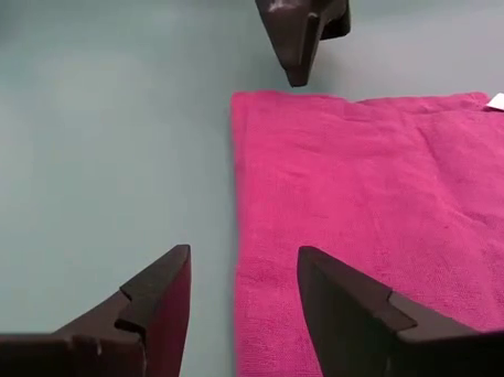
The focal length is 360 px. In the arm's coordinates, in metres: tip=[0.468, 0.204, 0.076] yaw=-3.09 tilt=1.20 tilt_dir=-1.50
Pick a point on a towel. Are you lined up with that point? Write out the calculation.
Towel: at (293, 209)
Where the gripper would land if lowered straight down: (242, 343)
Error right in the image: about 0.034 m
Error up in the image: about 0.076 m
Image right, in the arm's axes = (cos(yaw), sin(yaw)) = (cos(-3.09), sin(-3.09)) = (-0.999, -0.052)
Image up, in the arm's axes = (-sin(yaw), cos(yaw)) = (0.052, -0.999)
Move = error right * image right + error up * image up = 0.034 * (-0.999, -0.052) + 0.076 * (0.052, -0.999) = (-0.030, -0.078) m
Target = tip + move = (0.468, 0.204) + (-0.030, -0.078) = (0.438, 0.126) m
Distance to move = sqrt((-0.030)^2 + (-0.078)^2) = 0.084 m
Lined up (within 0.02 m)? 0.084 >= 0.02, so no
